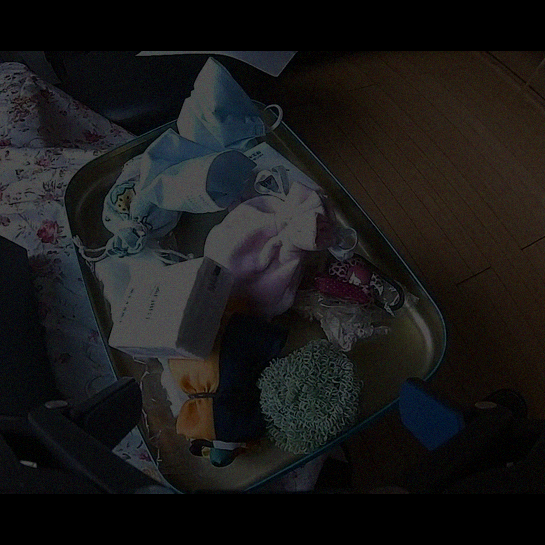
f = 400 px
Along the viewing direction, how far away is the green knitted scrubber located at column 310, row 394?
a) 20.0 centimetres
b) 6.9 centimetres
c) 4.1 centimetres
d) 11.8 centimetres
a) 20.0 centimetres
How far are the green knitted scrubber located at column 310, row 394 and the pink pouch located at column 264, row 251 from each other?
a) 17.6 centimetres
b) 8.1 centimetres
b) 8.1 centimetres
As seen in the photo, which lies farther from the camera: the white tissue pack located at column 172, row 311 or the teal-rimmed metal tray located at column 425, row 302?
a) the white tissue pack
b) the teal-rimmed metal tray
b) the teal-rimmed metal tray
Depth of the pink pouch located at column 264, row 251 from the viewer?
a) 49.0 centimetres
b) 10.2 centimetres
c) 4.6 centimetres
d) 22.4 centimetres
d) 22.4 centimetres
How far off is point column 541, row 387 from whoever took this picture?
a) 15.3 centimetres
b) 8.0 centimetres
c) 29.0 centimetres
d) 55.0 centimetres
d) 55.0 centimetres
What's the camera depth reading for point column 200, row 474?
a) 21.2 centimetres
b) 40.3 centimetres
a) 21.2 centimetres
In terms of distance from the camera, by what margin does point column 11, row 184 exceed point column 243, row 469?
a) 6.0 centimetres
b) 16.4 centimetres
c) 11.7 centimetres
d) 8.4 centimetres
c) 11.7 centimetres
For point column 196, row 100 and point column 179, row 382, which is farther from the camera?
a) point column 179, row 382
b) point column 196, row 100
b) point column 196, row 100
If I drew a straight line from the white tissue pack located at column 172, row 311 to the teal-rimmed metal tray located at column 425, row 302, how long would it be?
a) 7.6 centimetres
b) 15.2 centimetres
b) 15.2 centimetres
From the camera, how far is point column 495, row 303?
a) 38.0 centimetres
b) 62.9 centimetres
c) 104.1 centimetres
b) 62.9 centimetres
